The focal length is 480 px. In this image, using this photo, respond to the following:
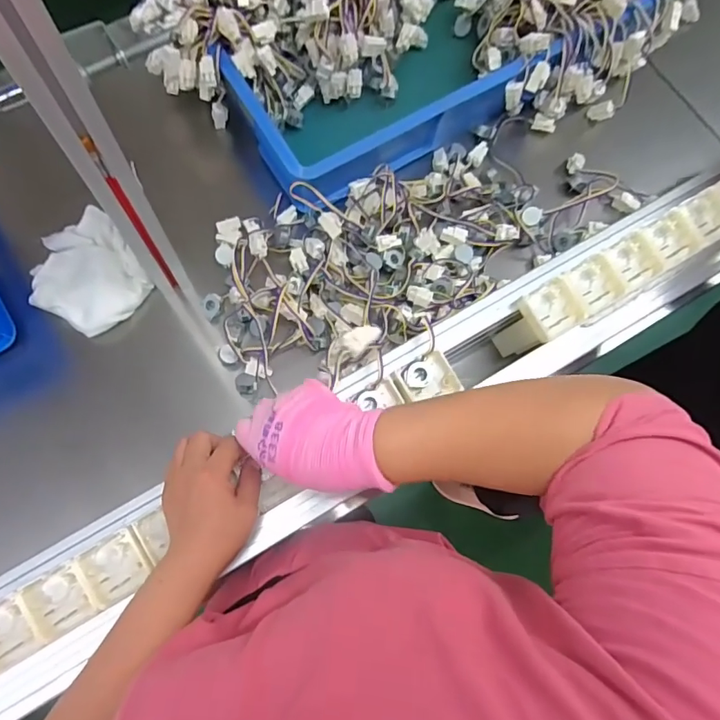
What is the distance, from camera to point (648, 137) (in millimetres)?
1088

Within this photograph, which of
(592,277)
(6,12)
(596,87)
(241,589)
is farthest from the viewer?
(596,87)

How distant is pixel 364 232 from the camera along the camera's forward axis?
62.4 centimetres

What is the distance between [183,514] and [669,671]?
1.038 feet

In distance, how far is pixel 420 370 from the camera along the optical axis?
46.4 cm

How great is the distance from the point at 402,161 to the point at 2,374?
23.98 inches

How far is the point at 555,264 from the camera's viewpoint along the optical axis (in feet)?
1.72

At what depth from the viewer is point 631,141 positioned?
1.11 m

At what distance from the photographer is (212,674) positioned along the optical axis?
0.25 meters

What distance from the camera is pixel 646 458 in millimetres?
276

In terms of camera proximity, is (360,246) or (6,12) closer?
(6,12)

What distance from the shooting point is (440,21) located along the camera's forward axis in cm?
78.1

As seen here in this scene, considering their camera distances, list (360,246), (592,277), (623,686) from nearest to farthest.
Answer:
1. (623,686)
2. (592,277)
3. (360,246)

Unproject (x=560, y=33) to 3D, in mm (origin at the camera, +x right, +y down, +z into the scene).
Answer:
(252, -411, 669)

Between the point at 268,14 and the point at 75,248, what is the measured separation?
39.3cm

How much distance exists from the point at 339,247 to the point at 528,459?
39.2 centimetres

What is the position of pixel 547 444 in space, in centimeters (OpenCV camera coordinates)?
(13.0, 6.0, 33.9)

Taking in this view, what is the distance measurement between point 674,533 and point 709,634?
1.83 inches

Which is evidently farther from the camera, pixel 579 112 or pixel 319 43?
pixel 579 112

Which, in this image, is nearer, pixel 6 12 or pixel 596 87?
pixel 6 12

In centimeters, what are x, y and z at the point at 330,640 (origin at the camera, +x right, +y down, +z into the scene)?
(-1.7, 15.7, 25.4)

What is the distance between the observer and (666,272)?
53.2 cm

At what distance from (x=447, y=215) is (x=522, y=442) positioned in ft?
1.35
